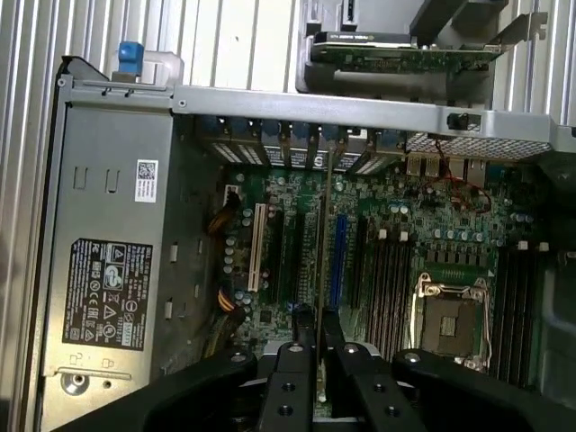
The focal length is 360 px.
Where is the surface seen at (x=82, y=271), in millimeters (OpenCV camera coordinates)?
(-123, 31, 211)

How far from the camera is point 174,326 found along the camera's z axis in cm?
25.1

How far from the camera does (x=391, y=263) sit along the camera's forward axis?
35.1 centimetres

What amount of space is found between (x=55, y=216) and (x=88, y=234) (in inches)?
0.90

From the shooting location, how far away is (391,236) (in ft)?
1.111

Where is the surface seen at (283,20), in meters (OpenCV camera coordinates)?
(-0.004, -0.214, 0.377)

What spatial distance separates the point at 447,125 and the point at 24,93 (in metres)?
0.423

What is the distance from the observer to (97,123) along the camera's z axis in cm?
21.2

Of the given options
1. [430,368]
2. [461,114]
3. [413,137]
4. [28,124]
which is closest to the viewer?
[430,368]

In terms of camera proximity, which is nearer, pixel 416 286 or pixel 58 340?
pixel 58 340

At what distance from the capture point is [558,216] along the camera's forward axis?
336 mm

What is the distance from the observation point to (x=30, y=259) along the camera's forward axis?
0.372 meters

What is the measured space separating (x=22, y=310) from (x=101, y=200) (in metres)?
0.257

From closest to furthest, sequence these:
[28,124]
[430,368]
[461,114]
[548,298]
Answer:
[430,368], [461,114], [548,298], [28,124]

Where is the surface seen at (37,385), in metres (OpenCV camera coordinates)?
(-0.151, 0.100, 0.211)

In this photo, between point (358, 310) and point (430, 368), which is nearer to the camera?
point (430, 368)

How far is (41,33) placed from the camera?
0.381 m

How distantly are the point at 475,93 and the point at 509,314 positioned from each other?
0.230 m

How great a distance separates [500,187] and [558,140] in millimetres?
143

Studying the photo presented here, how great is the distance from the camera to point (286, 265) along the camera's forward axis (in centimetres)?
35.5

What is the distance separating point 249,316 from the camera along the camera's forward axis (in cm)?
35.6

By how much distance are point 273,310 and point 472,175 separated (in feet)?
0.752
